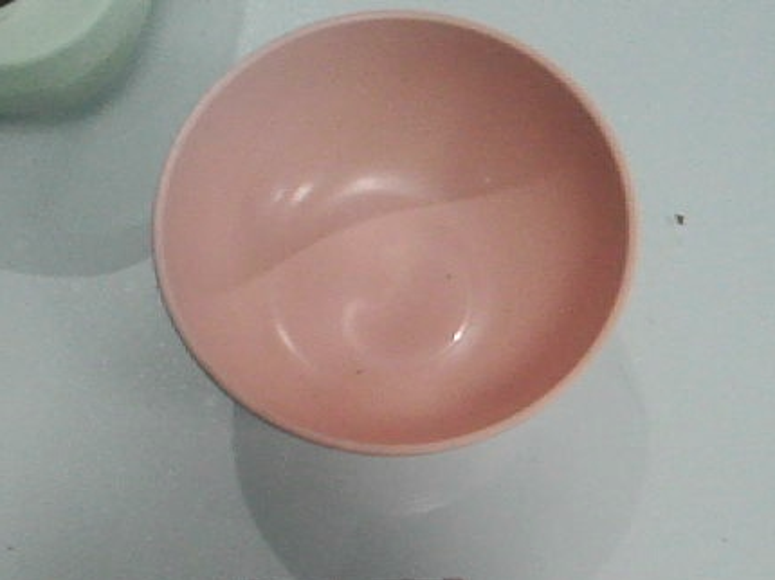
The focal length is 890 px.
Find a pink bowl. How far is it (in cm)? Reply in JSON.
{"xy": [397, 220], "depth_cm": 29.7}
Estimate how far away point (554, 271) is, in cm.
27.7
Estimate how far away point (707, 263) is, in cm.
30.5
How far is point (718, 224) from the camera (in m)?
0.309
